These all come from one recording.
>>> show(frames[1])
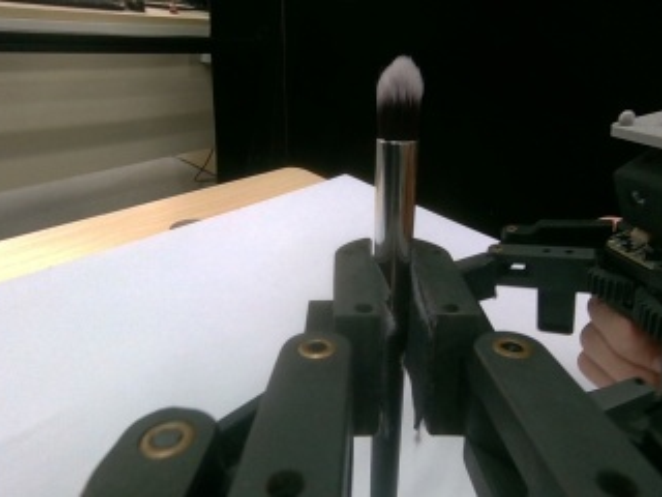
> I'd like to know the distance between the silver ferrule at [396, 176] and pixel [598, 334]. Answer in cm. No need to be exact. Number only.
18
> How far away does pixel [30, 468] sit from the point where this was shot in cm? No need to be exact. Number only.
24
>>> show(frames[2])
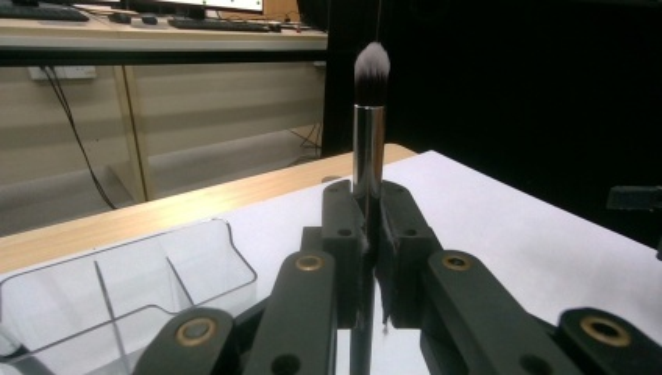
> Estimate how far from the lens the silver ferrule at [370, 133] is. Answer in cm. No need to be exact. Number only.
9
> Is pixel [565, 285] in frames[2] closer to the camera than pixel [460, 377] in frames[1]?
no
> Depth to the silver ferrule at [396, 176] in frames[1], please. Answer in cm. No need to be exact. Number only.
9
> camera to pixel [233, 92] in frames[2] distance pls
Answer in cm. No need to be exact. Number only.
157
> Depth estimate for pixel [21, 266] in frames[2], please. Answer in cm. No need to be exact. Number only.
34
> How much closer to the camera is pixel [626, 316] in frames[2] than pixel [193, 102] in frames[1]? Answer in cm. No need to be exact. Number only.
138
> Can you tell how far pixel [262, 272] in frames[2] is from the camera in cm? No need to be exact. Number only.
35
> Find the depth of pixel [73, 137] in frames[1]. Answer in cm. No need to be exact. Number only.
145
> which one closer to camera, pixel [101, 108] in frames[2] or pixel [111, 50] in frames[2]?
pixel [111, 50] in frames[2]
